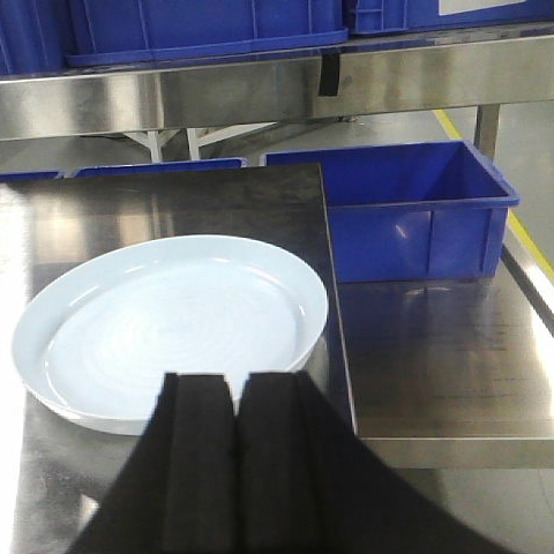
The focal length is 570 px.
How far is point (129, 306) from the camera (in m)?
0.38
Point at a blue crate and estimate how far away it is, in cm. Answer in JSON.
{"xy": [416, 210], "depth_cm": 102.6}
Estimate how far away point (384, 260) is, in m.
1.09
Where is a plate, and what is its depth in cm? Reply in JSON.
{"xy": [234, 306], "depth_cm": 36.3}
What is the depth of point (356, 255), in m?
1.09
